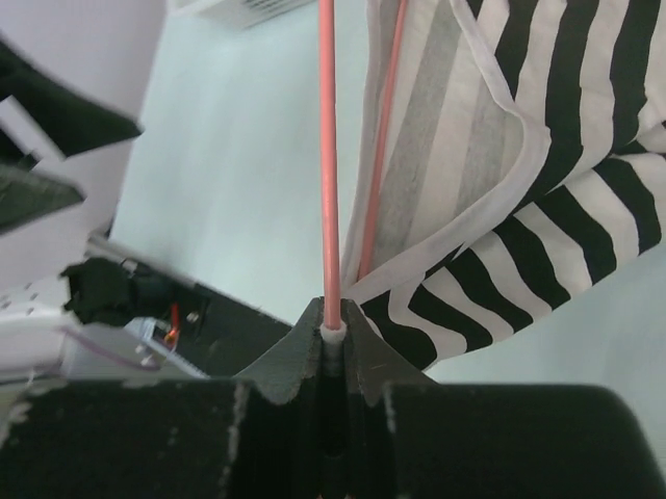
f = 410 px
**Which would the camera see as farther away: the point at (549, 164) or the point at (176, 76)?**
point at (176, 76)

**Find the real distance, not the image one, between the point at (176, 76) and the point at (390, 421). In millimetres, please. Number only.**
819

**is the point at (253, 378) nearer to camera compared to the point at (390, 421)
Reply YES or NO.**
NO

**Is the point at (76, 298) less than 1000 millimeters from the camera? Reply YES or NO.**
YES

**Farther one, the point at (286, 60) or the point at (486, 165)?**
point at (286, 60)

